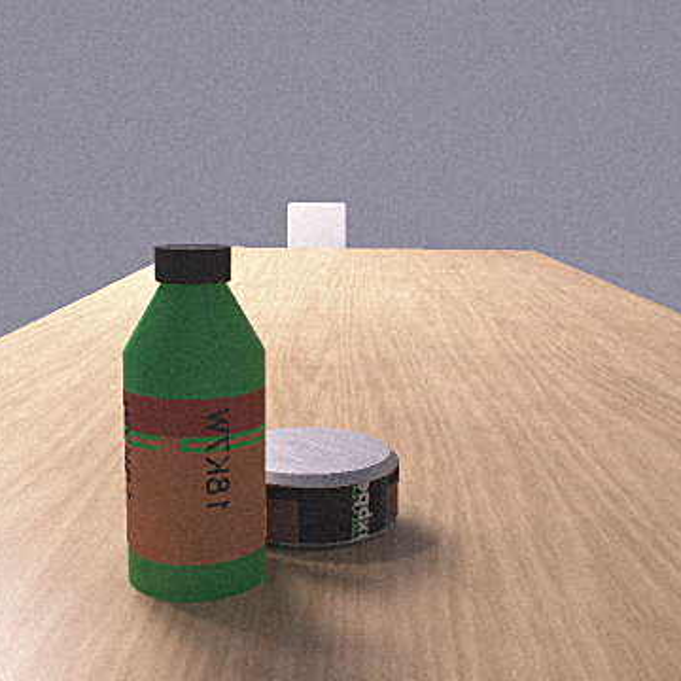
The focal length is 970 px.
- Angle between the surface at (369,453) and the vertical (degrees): 90
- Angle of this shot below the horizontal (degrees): 10
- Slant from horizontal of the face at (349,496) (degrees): 90
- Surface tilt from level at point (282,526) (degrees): 90
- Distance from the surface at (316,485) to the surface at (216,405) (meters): 0.07
